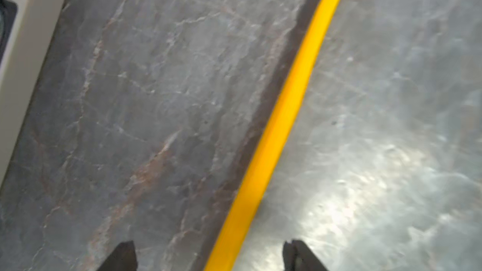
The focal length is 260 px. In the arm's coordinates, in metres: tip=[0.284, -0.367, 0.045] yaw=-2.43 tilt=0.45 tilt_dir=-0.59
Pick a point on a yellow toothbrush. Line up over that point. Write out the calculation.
Yellow toothbrush: pixel (284, 111)
Spot straight below the gripper: (213, 222)
Error right in the image ≈ 0.030 m
Error up in the image ≈ 0.050 m
Image right, in the arm's axes = (cos(yaw), sin(yaw)) = (cos(-2.43), sin(-2.43)) = (-0.757, -0.653)
Image up, in the arm's axes = (-sin(yaw), cos(yaw)) = (0.653, -0.757)
Move = error right × image right + error up × image up = 0.030 × (-0.757, -0.653) + 0.050 × (0.653, -0.757) = (0.010, -0.057) m
New position = tip + move = (0.284, -0.367) + (0.010, -0.057) = (0.294, -0.424) m
Distance to move = √(0.010² + (-0.057)²) = 0.058 m
Lined up to begin with (within 0.02 m)? 0.058 ≥ 0.02, so no
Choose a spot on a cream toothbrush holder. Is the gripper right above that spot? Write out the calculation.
Cream toothbrush holder: pixel (40, 15)
Spot straight below the gripper: (213, 222)
Error right in the image ≈ -0.078 m
Error up in the image ≈ 0.091 m
Image right, in the arm's axes = (cos(yaw), sin(yaw)) = (cos(-2.43), sin(-2.43)) = (-0.757, -0.653)
Image up, in the arm's axes = (-sin(yaw), cos(yaw)) = (0.653, -0.757)
Move = error right × image right + error up × image up = -0.078 × (-0.757, -0.653) + 0.091 × (0.653, -0.757) = (0.118, -0.018) m
New position = tip + move = (0.284, -0.367) + (0.118, -0.018) = (0.402, -0.385) m
Distance to move = √(0.118² + (-0.018)²) = 0.119 m
Lined up (within 0.02 m)? 0.119 ≥ 0.02, so no
